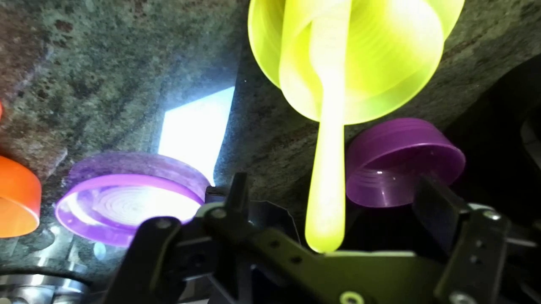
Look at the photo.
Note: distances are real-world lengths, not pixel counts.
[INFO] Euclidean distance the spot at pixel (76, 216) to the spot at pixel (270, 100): 31.6 cm
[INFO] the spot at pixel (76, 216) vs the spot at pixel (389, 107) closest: The spot at pixel (389, 107)
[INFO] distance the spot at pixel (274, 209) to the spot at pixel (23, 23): 31.2 cm
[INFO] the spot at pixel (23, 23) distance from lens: 21.0 cm
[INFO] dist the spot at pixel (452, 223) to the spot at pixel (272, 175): 26.9 cm
